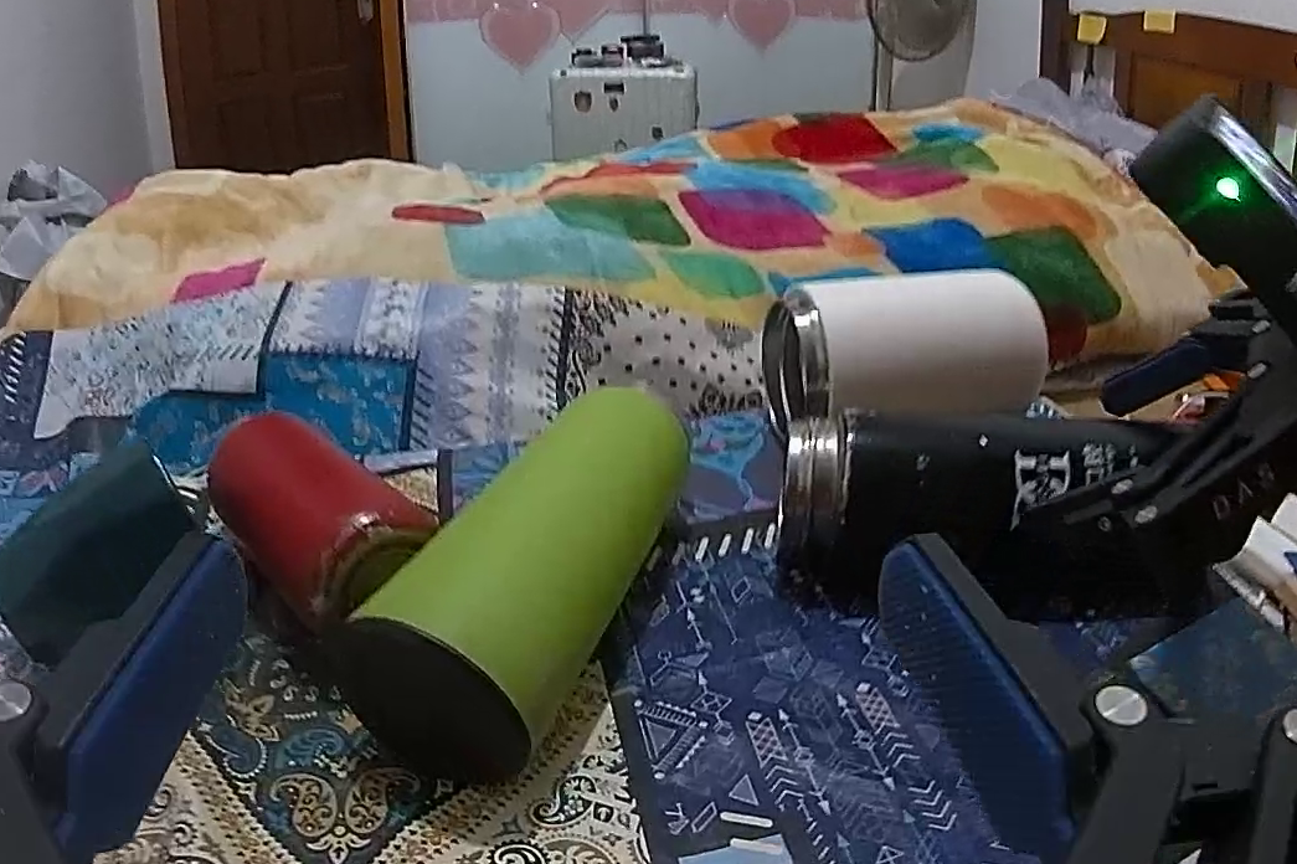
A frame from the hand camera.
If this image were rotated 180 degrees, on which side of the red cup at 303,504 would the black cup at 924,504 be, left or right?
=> left
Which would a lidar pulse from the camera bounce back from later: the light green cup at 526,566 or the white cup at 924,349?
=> the white cup
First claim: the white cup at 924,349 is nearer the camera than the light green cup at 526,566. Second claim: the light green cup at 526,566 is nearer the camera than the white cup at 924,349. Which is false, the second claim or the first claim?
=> the first claim
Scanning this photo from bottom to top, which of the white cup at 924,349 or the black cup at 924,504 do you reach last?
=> the white cup
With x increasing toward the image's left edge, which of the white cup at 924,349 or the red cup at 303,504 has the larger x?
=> the red cup
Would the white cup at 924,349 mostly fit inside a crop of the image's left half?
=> no
